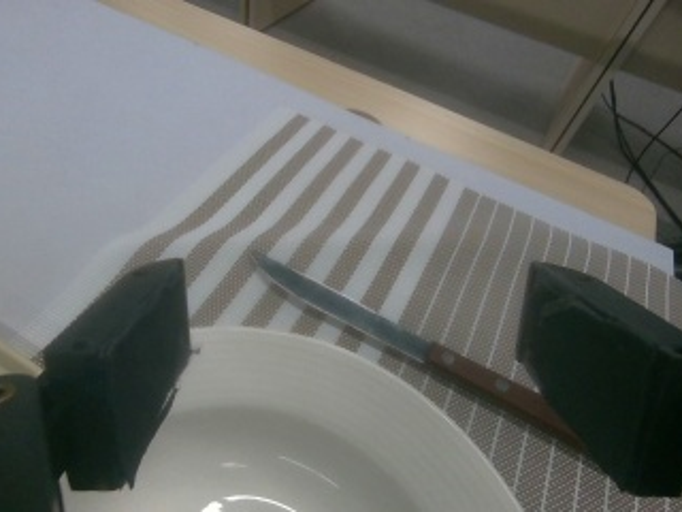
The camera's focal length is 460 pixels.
(1) From the viewpoint of this shot, is the knife at 393,338 under 0.43 metres away? Yes or no?
Solution: yes
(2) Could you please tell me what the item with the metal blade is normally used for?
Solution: Cutting food.
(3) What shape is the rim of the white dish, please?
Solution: Round.
(4) Could you estimate how far the point at 553,30 is from the camera? Round it. Reply in plain English.
Solution: The range from the camera to the point at 553,30 is 1.48 metres.
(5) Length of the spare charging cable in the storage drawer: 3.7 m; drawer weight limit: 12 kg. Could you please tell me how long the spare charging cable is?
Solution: 3.7 m.
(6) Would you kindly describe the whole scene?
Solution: A knife with a brown handle lies on a striped brown and white placemat, next to a shiny white dish. They are on a table with a pale surface and a light wood edge, and some dark cables are visible in the background. Two dark gripper fingers reach in from the left and right sides.
(7) Which is farther out, the point at 173,429 or the point at 416,184? Reply in plain English.
Solution: For the point at 173,429 versus the point at 416,184, the deeper object is the point at 416,184.
